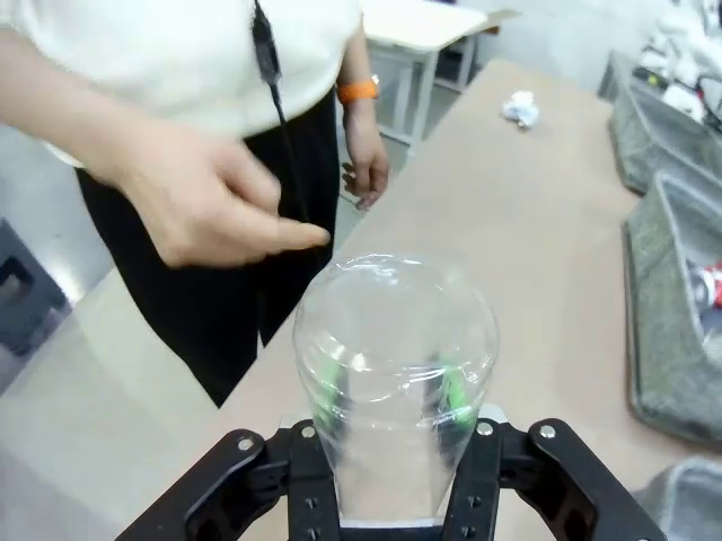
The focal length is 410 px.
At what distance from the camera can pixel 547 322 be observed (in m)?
0.332

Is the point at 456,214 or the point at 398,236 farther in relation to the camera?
the point at 456,214

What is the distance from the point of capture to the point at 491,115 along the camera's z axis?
0.579m

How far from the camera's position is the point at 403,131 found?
2.150 metres

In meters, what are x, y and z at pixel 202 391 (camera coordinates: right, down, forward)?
(-0.513, 0.359, 1.175)

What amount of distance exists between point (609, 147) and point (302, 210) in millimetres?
513

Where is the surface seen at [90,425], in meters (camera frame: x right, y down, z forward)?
(-0.881, 0.475, 1.034)

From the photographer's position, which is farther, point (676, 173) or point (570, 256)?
point (676, 173)

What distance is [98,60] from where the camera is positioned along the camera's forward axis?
0.730 feet

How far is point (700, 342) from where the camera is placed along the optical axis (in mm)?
215

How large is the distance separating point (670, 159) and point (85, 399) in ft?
5.263

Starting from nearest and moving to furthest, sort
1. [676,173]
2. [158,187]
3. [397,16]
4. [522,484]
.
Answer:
[522,484]
[158,187]
[676,173]
[397,16]

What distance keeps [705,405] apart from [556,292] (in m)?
0.177

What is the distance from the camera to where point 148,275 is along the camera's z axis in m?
0.406

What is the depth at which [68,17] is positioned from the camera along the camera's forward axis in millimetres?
191

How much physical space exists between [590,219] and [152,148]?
0.456m

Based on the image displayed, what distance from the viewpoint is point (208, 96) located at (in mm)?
299
